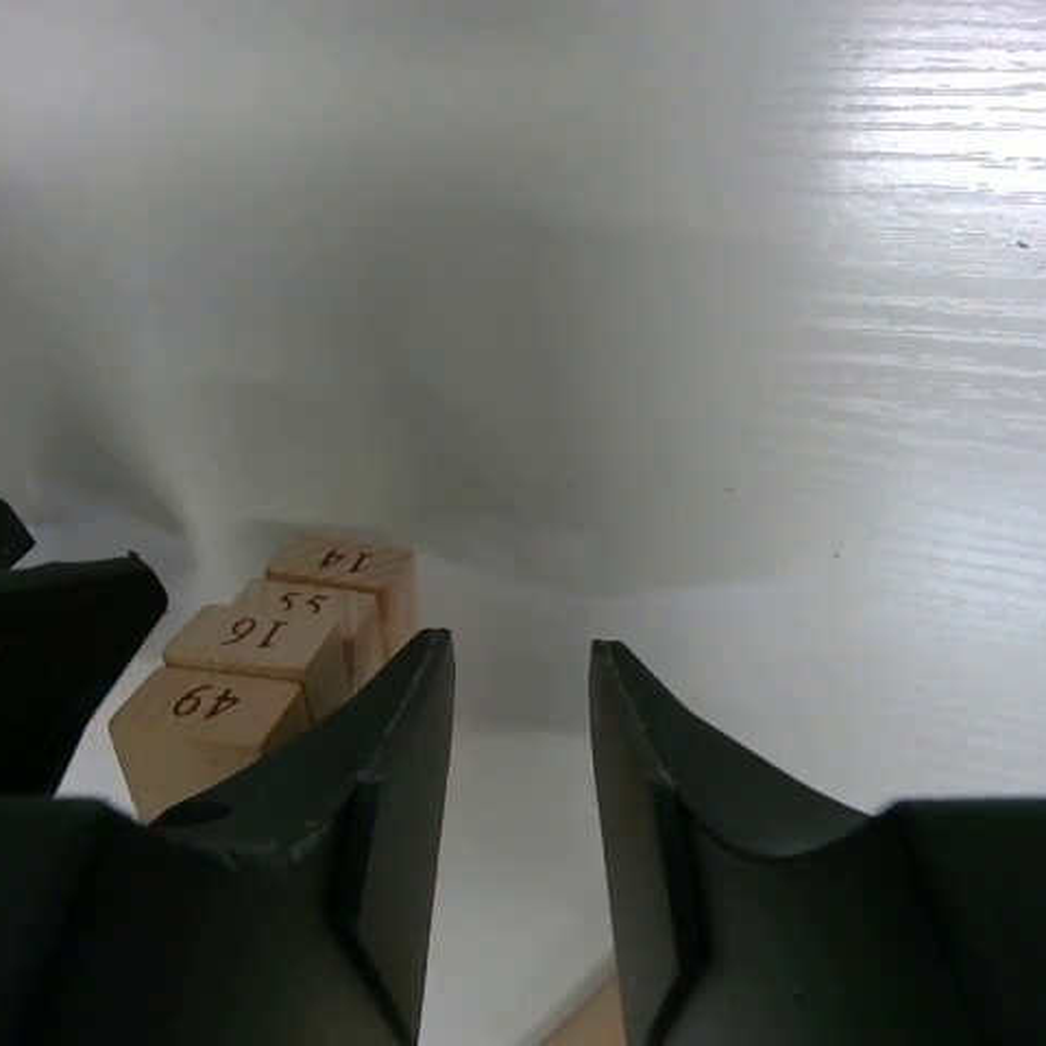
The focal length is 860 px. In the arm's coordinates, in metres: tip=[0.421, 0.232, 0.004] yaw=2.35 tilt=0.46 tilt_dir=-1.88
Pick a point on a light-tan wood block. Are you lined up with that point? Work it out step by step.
Light-tan wood block: at (380, 572)
Where the gripper would land: (535, 604)
Error right in the image ≈ -0.028 m
Error up in the image ≈ 0.009 m
Image right, in the arm's axes = (cos(yaw), sin(yaw)) = (cos(2.35), sin(2.35)) = (-0.703, 0.711)
Image up, in the arm's axes = (-sin(yaw), cos(yaw)) = (-0.711, -0.703)
Move = error right · image right + error up · image up = -0.028 · (-0.703, 0.711) + 0.009 · (-0.711, -0.703) = (0.013, -0.026) m
Target = tip + move = (0.421, 0.232) + (0.013, -0.026) = (0.434, 0.206) m
Distance to move = √(0.013² + (-0.026)²) = 0.029 m
Lined up (within 0.02 m)? 0.029 ≥ 0.02, so no
